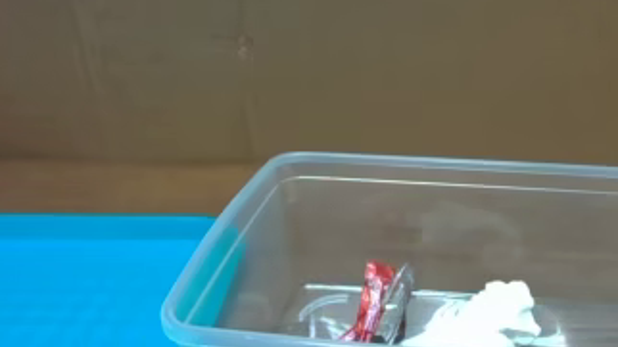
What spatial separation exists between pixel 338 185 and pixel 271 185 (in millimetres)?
47

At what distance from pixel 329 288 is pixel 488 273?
11.3 centimetres

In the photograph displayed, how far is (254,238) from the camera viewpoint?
363 mm

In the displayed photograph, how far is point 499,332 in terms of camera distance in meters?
0.344

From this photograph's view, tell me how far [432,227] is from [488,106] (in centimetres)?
23.2

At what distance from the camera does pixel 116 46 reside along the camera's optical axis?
635 millimetres

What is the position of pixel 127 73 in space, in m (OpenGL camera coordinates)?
(-0.172, 0.097, -0.645)

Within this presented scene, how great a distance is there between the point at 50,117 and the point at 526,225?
49.7 centimetres

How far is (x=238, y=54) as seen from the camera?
2.030 ft

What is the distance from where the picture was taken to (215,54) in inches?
24.51

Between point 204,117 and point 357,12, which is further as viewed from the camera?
point 204,117

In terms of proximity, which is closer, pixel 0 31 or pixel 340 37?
pixel 340 37

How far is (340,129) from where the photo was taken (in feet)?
2.084

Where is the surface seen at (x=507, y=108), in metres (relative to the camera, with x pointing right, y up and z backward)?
(0.197, 0.065, -0.597)

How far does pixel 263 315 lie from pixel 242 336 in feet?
0.404

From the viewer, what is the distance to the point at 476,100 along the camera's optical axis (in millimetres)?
599

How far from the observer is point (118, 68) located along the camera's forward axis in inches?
25.39

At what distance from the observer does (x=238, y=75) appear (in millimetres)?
627

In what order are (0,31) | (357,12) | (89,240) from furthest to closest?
(0,31)
(357,12)
(89,240)

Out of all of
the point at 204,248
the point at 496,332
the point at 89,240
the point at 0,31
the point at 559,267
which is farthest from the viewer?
the point at 0,31

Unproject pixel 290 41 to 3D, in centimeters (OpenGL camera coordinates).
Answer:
(-1.5, 12.5, -60.5)

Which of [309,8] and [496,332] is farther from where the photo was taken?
[309,8]

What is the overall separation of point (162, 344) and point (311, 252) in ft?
0.363
